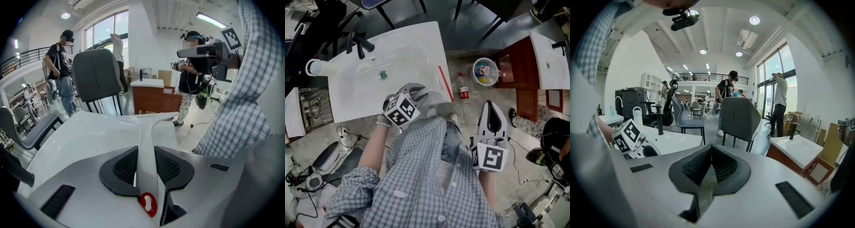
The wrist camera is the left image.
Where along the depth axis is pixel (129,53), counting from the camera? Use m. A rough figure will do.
2.45 m
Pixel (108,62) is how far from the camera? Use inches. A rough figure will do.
17 in
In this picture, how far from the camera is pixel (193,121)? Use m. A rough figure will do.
1.27 m
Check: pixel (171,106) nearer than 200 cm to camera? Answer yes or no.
yes
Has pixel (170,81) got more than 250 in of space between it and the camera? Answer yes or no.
no
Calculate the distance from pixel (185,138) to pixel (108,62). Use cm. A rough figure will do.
137 cm
